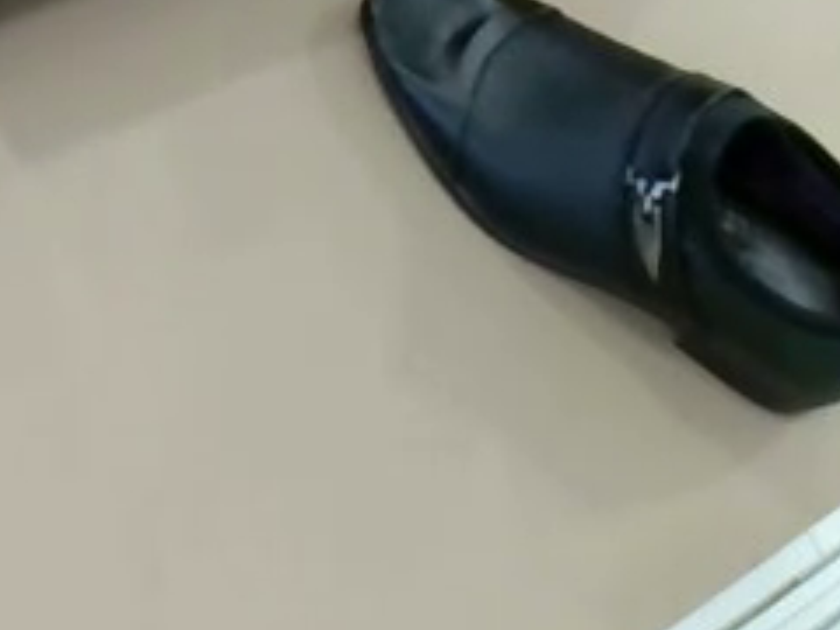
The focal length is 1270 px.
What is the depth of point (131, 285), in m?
0.509
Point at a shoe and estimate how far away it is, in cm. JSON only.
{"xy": [610, 166], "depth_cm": 49.4}
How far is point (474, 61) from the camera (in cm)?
52.6
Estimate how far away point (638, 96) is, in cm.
49.5
